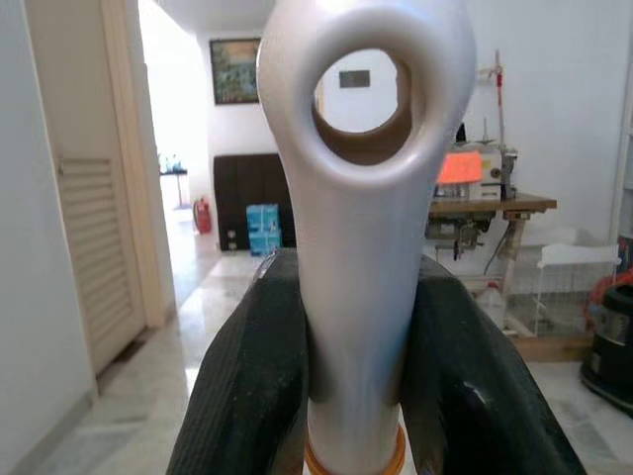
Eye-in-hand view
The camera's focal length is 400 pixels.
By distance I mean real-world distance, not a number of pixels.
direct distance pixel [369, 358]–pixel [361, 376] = 0.2 in
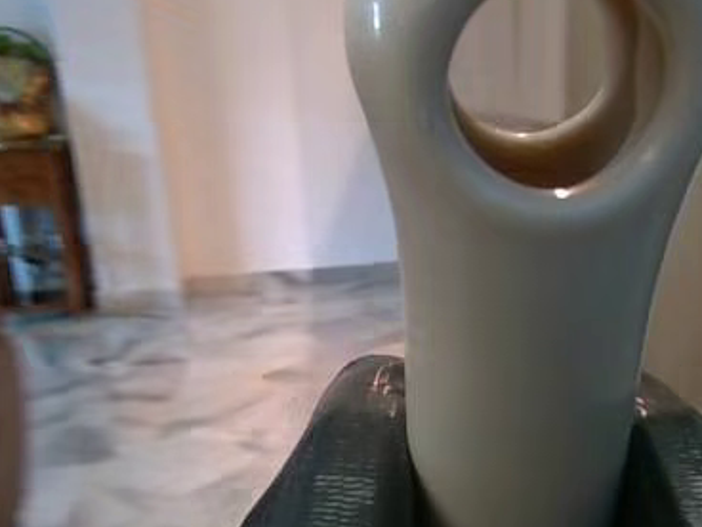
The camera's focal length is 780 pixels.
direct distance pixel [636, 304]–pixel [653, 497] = 0.7 in
